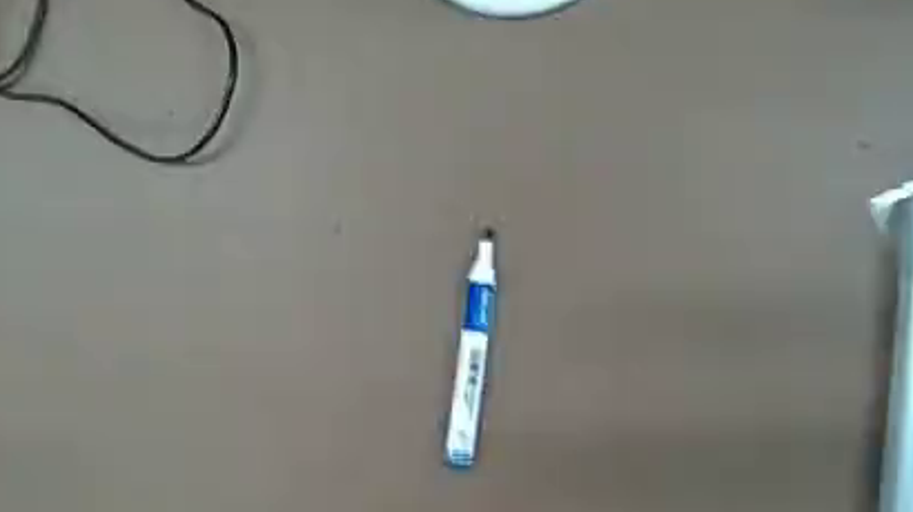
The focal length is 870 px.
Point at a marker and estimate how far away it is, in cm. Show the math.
Position in the image: (470, 368)
Endpoints: (458, 467), (489, 230)
Span in pixels = √((489 - 458)² + (467 - 230)²) = 239 px
Real span ≈ 13.6 cm
Distance = focal length · real span / span in pixels = 870 · 13.6 / 239 = 49.5 cm
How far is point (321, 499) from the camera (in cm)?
51.0
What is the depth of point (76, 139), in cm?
48.7
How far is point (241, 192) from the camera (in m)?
0.490
